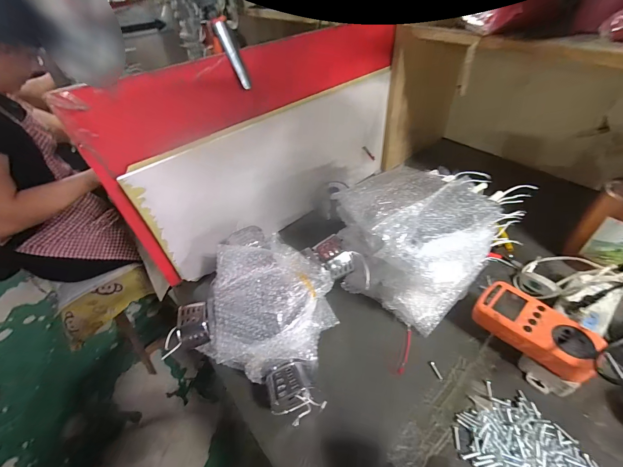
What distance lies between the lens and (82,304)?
0.835 meters

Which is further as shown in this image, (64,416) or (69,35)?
(64,416)

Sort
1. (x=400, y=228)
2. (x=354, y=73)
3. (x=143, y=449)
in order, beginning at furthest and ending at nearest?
(x=143, y=449) > (x=354, y=73) > (x=400, y=228)

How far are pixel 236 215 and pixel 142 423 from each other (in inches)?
40.60

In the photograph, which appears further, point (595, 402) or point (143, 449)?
point (143, 449)

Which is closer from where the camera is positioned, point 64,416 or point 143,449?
point 143,449

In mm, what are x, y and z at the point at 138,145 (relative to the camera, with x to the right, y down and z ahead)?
(-254, -128, 425)

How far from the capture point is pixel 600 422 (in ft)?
1.096

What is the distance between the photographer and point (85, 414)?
112.1 cm

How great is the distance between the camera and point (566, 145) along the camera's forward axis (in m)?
0.636

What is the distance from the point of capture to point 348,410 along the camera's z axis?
1.196ft

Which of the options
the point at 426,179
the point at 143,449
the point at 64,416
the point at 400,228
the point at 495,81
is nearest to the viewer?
the point at 400,228

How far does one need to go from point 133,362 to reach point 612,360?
1.475 metres

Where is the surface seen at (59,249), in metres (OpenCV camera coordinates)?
(-0.695, 0.045, 0.801)

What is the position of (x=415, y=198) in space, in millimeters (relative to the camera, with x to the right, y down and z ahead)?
(138, -46, 385)

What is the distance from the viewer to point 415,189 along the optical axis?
15.60 inches

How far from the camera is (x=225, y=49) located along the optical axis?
405 millimetres

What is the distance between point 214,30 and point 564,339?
0.585 m

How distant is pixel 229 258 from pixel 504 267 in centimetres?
45.8

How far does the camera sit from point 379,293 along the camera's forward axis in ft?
1.473

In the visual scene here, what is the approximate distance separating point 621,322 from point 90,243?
1.194 metres

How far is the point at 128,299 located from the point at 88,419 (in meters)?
0.633

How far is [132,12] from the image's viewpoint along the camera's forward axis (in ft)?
4.052
